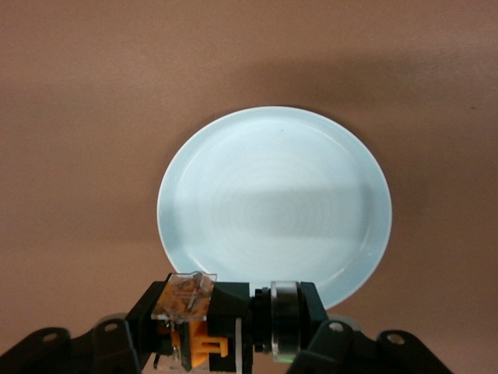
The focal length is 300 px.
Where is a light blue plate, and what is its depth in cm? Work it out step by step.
Position in the image: (274, 195)
Endpoints: (166, 172), (390, 227)
Span in pixels = sqrt((390 - 166)^2 + (227 - 172)^2) = 231 px
True span: about 17.9 cm
Depth = focal length * true span / span in pixels = 300 * 17.9 / 231 = 23.2 cm
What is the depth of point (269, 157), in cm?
23.3
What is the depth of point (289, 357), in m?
0.12
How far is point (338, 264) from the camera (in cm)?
26.0
